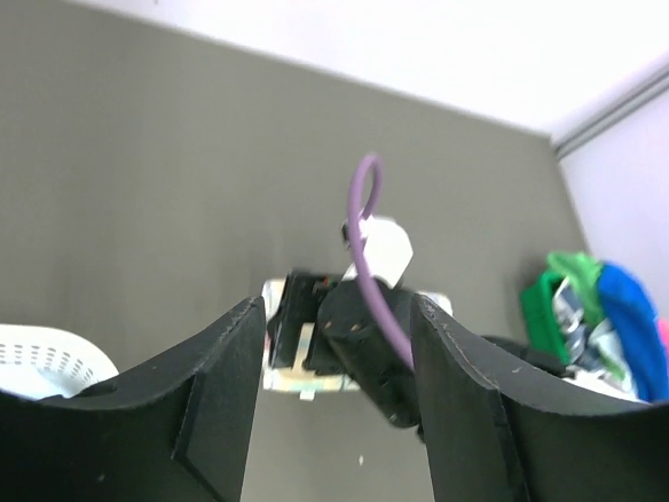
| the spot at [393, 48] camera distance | 709 mm |
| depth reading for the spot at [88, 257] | 462 mm |
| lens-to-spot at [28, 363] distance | 378 mm |
